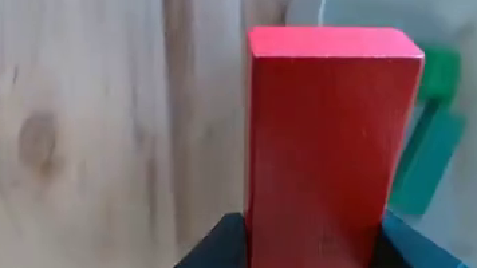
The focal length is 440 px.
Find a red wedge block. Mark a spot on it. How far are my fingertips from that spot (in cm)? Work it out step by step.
Where the fingertips would meet: at (304, 231), depth: about 10.9 cm
Red wedge block: at (335, 75), depth: about 7.6 cm
Forward = object depth - fingertip depth = 7.6 - 10.9 = -3.3 cm
Right of the fingertips: about 0.2 cm
Down from the fingertips: about -3.3 cm
Straight-line distance = sqrt(forward^2 + right^2 + down^2) = sqrt((-3.3)^2 + 0.2^2 + (-3.3)^2) = 4.7 cm
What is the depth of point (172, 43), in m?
0.239
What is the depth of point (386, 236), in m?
0.090
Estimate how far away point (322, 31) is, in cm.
8.3
